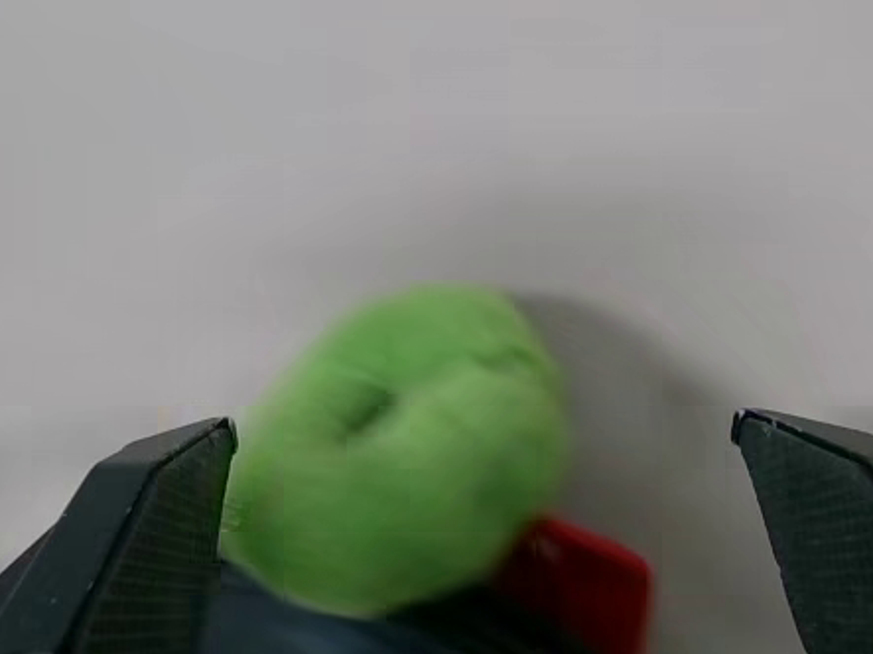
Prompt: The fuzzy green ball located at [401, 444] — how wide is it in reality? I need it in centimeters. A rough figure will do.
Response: ~6 cm

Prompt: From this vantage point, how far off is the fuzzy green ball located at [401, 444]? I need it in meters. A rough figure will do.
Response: ~0.11 m

